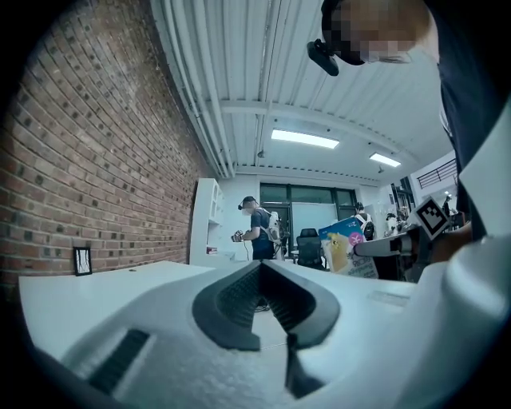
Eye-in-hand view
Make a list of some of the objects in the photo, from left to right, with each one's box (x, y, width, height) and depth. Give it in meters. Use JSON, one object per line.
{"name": "white bookshelf", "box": [190, 178, 44, 90], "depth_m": 1.715}
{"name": "white backpack", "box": [259, 208, 21, 36], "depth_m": 1.474}
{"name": "black office chair", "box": [296, 228, 28, 42], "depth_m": 2.318}

